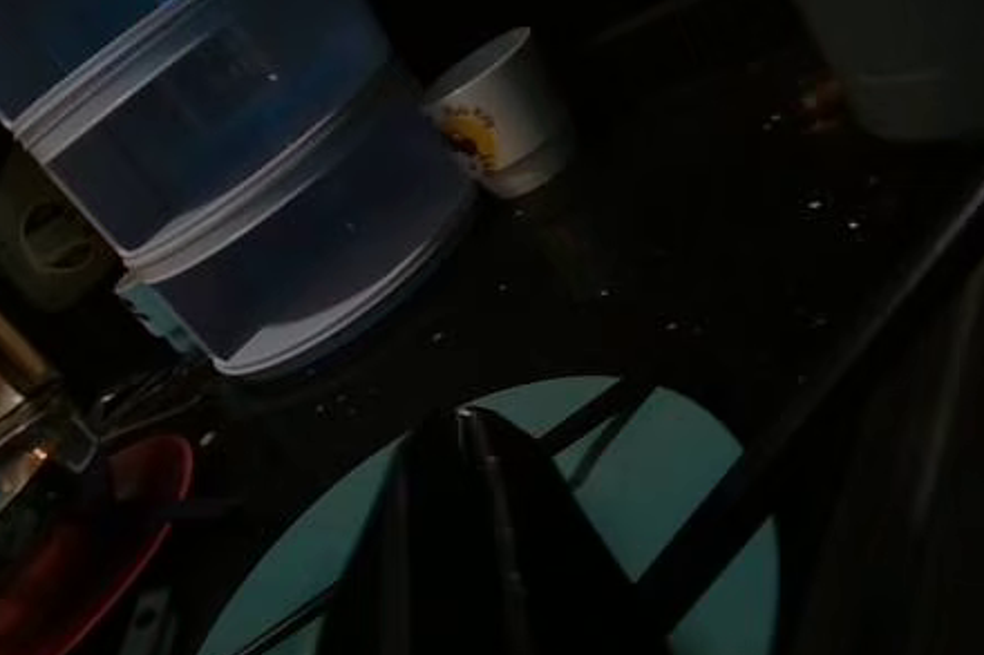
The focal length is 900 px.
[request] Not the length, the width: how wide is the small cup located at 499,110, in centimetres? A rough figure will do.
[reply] 7 centimetres.
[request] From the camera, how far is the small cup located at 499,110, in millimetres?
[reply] 544 millimetres.
